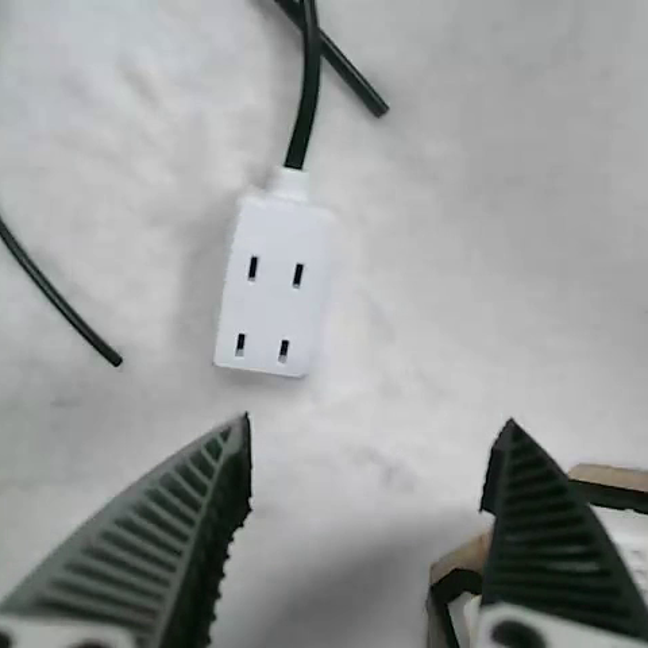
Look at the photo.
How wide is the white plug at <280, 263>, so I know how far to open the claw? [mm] 27 millimetres
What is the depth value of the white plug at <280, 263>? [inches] 6.3 inches
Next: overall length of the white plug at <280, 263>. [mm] 55 millimetres
